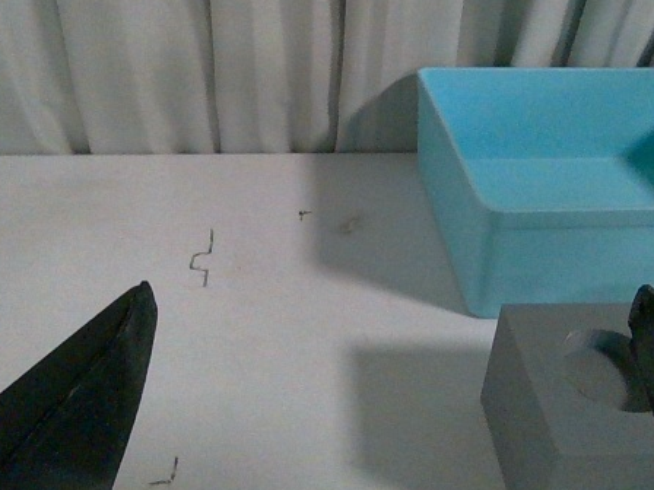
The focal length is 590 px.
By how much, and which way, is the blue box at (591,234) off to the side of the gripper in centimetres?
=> Right: 16.0 centimeters
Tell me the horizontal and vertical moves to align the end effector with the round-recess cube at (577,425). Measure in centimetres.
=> Right: 10.1 centimeters and down: 15.5 centimeters
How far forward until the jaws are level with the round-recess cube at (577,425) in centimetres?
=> 8.6 centimeters
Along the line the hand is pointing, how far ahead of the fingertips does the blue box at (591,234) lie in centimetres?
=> 22.2 centimeters
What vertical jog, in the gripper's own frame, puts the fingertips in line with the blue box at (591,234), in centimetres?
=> Down: 15.1 centimeters
